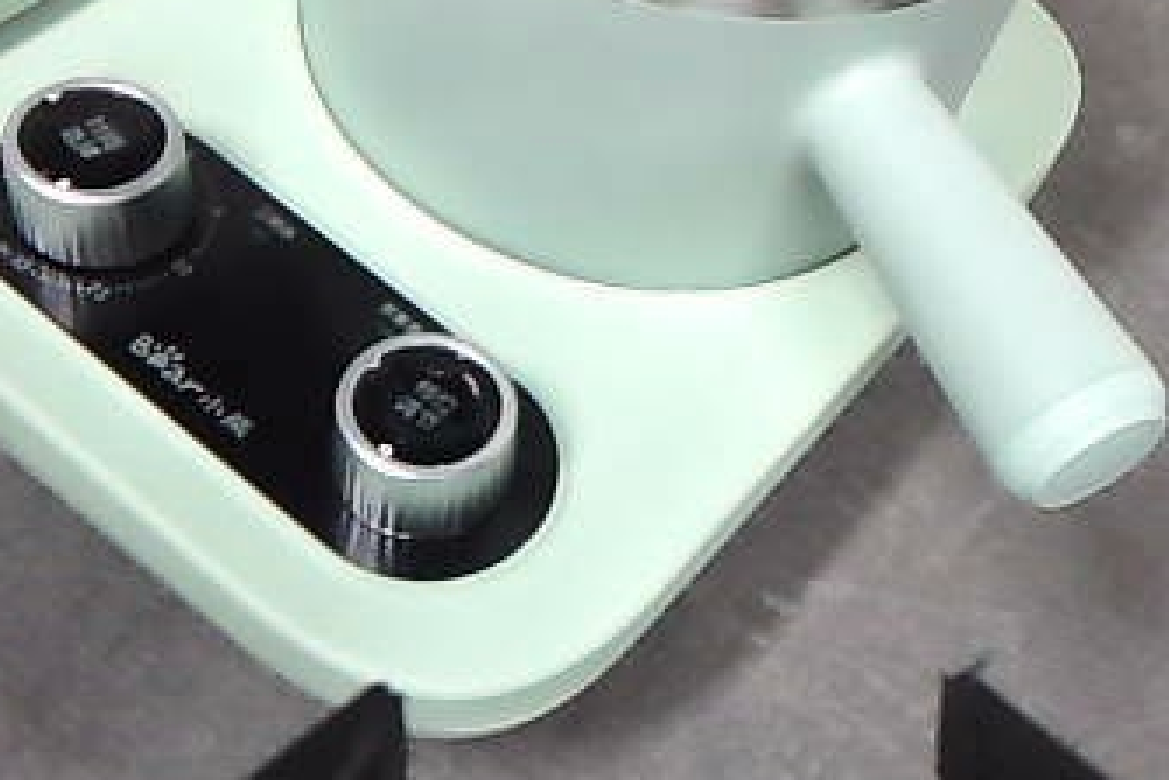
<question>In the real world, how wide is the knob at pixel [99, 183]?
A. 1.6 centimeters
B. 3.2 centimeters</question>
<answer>B.</answer>
